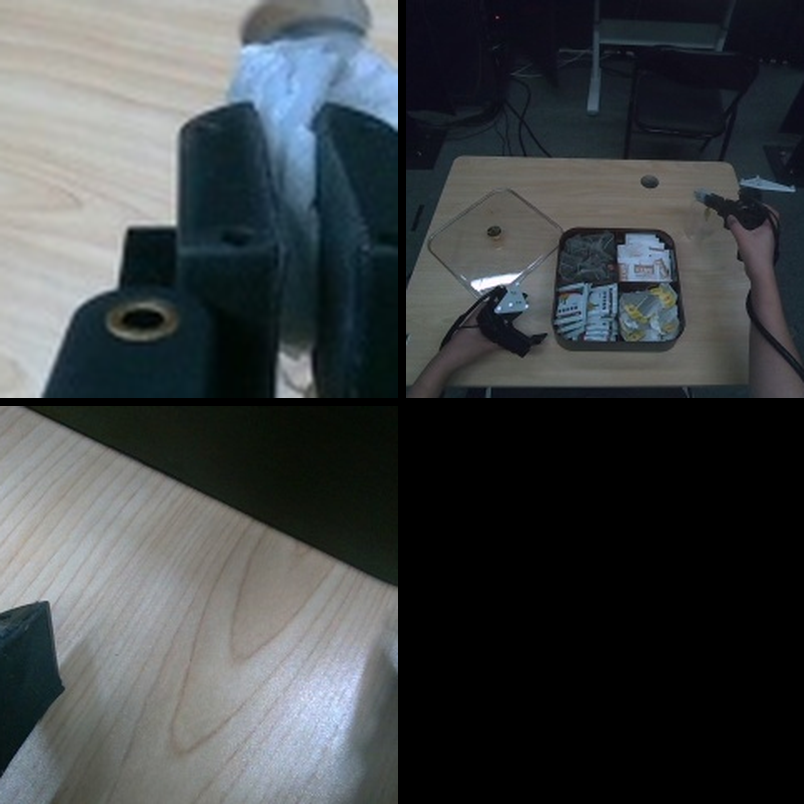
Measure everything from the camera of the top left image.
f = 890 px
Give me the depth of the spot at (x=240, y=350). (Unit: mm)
80 mm
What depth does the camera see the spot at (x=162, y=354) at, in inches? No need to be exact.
3 in
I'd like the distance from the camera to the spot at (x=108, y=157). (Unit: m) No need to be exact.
0.32 m
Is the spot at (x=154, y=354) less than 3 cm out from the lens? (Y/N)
N
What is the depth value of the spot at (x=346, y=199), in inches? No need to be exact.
3 in
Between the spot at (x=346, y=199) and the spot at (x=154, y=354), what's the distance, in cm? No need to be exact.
3 cm
